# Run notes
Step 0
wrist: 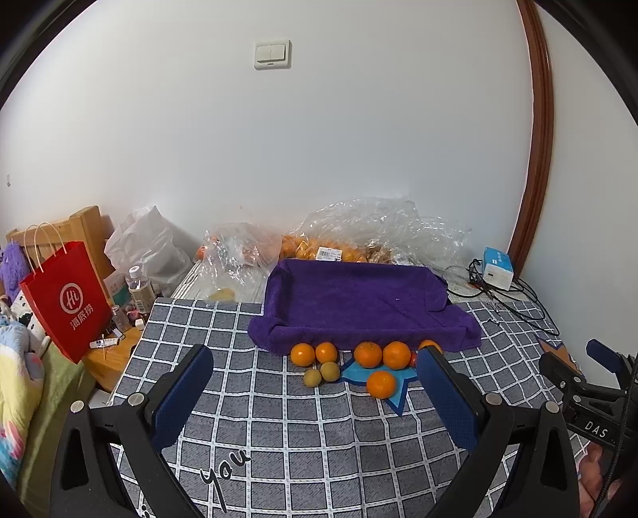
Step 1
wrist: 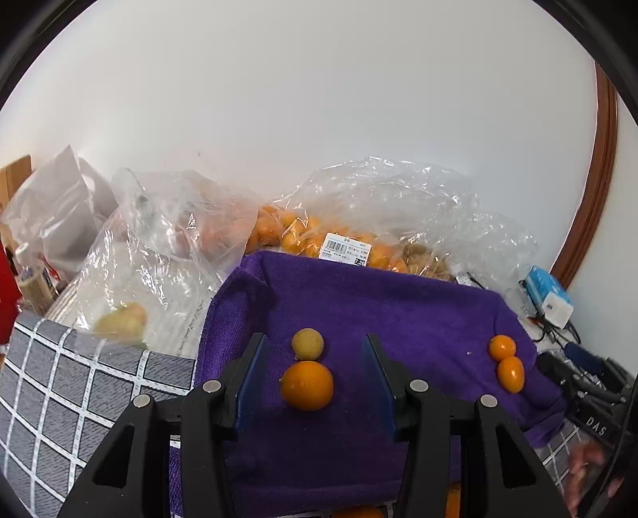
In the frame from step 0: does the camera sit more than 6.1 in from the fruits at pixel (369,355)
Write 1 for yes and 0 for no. 1
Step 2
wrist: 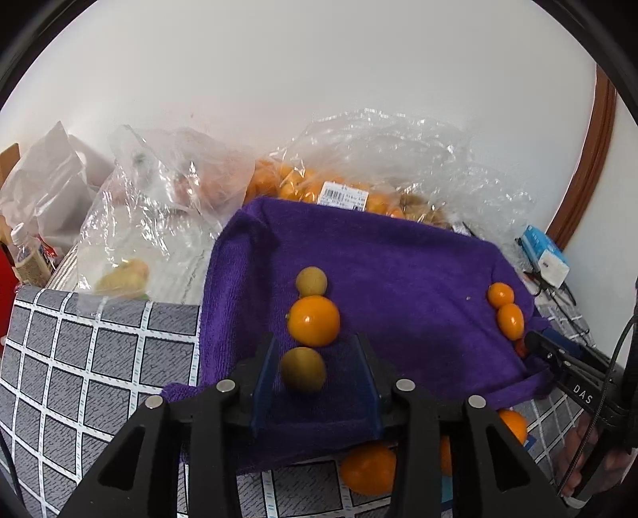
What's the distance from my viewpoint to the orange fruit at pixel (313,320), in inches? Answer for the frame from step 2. 5.8 in
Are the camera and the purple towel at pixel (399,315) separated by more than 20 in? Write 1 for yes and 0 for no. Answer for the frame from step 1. 0
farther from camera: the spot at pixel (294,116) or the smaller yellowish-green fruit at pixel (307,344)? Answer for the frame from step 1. The spot at pixel (294,116)
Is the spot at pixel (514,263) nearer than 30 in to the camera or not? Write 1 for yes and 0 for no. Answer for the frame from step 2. 1
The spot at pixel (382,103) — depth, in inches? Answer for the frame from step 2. 11.6 in
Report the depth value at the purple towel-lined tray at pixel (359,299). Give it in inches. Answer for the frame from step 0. 18.3 in
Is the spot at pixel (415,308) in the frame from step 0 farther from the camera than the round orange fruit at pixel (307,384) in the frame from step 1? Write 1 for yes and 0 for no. 1
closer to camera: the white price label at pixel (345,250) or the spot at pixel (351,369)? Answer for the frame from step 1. The spot at pixel (351,369)
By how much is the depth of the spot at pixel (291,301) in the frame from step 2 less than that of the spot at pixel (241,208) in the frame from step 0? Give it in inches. 17.4 in
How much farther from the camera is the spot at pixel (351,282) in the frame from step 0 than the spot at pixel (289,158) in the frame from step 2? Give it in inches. 8.8 in
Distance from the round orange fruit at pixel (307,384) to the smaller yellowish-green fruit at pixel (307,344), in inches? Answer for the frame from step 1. 1.5 in
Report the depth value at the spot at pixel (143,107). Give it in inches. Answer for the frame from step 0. 17.9 in
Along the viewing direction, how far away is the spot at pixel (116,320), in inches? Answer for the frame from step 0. 20.6 in
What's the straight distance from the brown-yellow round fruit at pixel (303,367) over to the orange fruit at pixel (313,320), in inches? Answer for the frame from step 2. 1.3 in
